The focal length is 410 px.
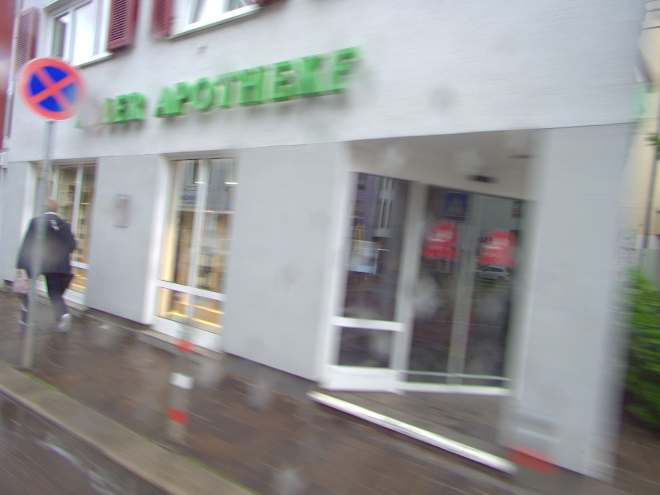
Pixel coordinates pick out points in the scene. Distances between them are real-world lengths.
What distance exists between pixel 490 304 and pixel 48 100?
7.73 m

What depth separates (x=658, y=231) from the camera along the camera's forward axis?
50.7 ft

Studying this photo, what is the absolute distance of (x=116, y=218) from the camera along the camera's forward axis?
5.58 meters

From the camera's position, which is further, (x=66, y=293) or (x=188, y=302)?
(x=66, y=293)

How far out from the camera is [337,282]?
3940mm

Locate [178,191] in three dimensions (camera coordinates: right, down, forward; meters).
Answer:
(-2.08, -0.74, 5.50)

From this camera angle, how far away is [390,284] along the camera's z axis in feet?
24.4

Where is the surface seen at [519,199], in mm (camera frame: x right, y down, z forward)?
(2022, -495, 4491)

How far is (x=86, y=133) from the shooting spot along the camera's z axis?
626 centimetres

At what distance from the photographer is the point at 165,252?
213 inches

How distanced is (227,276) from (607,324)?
3415 mm

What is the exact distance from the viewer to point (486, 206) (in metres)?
8.13

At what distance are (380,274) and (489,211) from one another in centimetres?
243

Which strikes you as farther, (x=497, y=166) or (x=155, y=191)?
(x=155, y=191)

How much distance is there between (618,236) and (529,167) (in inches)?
61.8

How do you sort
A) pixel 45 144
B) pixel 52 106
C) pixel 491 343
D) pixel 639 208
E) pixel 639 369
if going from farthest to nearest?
1. pixel 491 343
2. pixel 45 144
3. pixel 639 369
4. pixel 52 106
5. pixel 639 208

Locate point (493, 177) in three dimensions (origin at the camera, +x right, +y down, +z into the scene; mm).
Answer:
(1714, -703, 4401)

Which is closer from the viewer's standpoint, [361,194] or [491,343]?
[491,343]

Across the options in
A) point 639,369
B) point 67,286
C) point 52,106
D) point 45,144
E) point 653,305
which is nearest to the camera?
point 52,106

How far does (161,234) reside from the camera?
5366mm

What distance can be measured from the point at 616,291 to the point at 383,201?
6566 mm

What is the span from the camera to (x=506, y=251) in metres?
4.54

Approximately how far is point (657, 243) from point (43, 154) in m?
19.0
